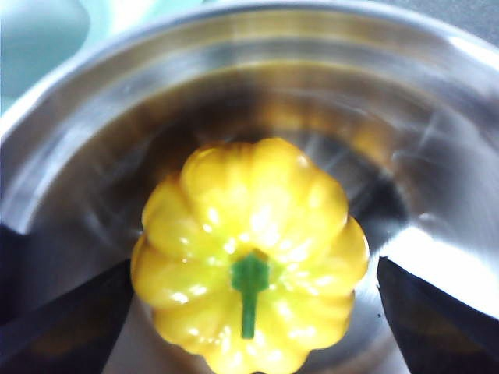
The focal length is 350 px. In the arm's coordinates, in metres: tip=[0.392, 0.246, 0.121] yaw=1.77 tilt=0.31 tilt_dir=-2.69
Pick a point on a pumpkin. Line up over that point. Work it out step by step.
Pumpkin: at (249, 249)
Spot straight below the gripper: (258, 270)
Gap right in the image ≈ -0.001 m
Gap up in the image ≈ 0.014 m
Image right, in the arm's axes = (cos(yaw), sin(yaw)) = (cos(1.77), sin(1.77)) = (-0.198, 0.980)
Image up, in the arm's axes = (-sin(yaw), cos(yaw)) = (-0.980, -0.198)
Move = gap right × image right + gap up × image up = -0.001 × (-0.198, 0.980) + 0.014 × (-0.980, -0.198) = (-0.014, -0.004) m
Goal = tip + move = (0.392, 0.246) + (-0.014, -0.004) = (0.378, 0.242) m
Length of the move = √((-0.014)² + (-0.004)²) = 0.015 m
Lined up before the move (within 0.02 m)? 0.015 < 0.02, so yes
